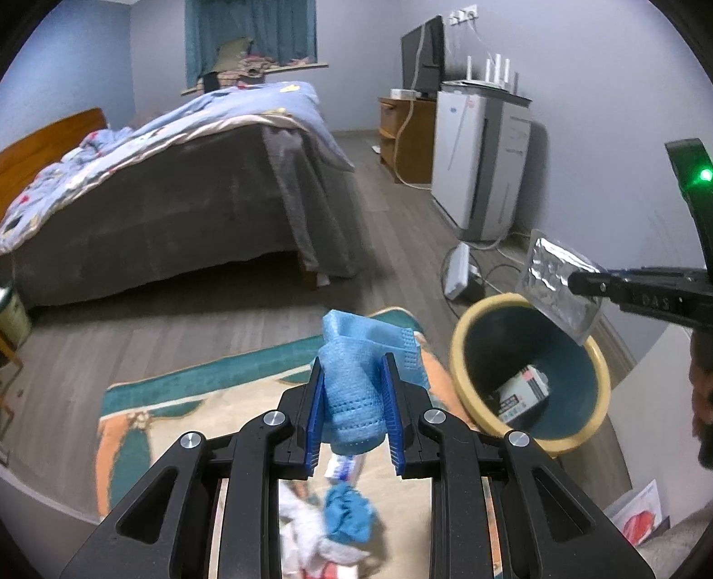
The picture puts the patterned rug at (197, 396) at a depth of 12.0 inches.
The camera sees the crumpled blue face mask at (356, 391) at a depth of 3.9 inches.
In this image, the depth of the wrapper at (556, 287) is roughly 7.7 inches.
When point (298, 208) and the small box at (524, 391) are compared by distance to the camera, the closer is the small box at (524, 391).
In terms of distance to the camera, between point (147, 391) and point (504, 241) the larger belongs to point (504, 241).
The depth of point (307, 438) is 2.8 inches.
